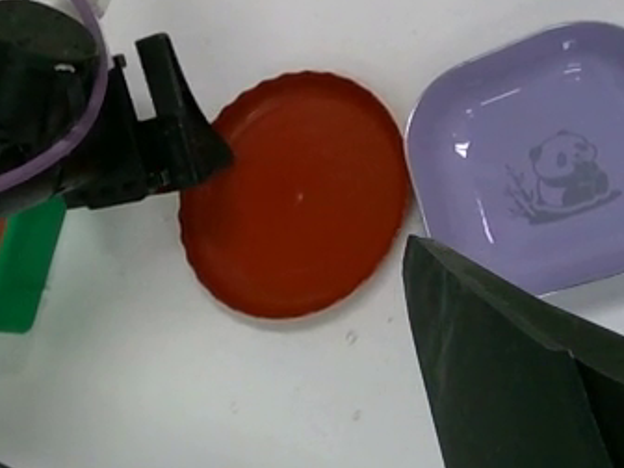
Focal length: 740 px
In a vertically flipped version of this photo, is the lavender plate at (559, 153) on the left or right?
Right
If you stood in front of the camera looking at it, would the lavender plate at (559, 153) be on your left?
Yes
